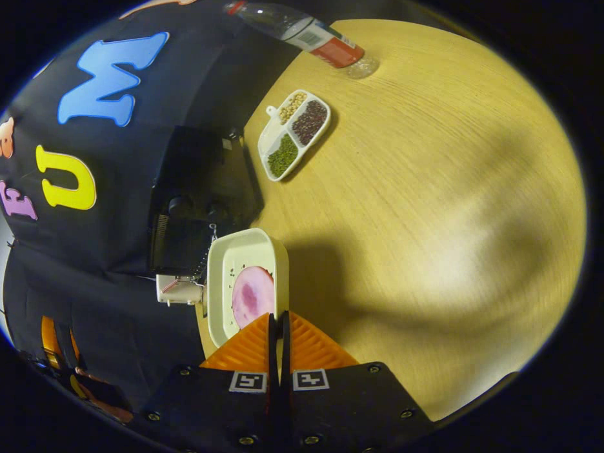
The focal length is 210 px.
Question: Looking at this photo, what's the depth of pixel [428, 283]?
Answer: Maybe 0.139 m.

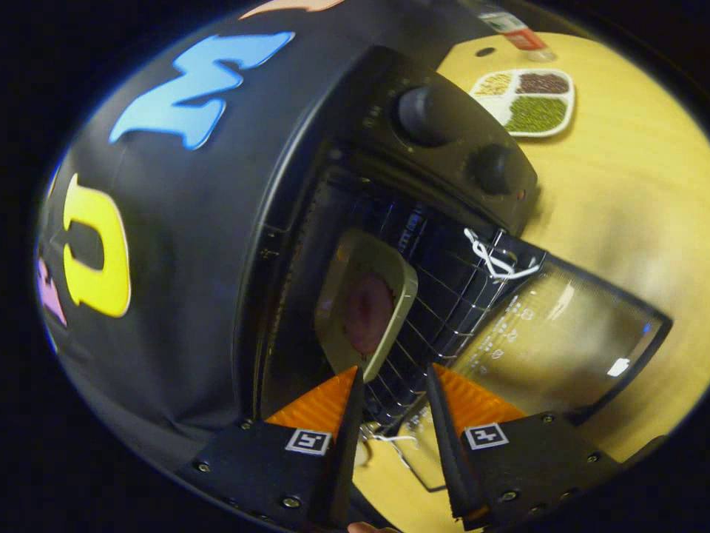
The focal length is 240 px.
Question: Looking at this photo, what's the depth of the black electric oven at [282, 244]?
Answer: Maybe 0.103 m.

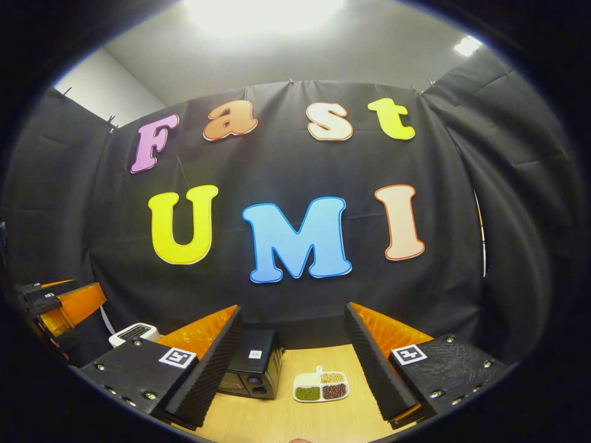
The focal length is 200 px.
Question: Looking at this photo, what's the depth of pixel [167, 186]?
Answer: Maybe 0.634 m.

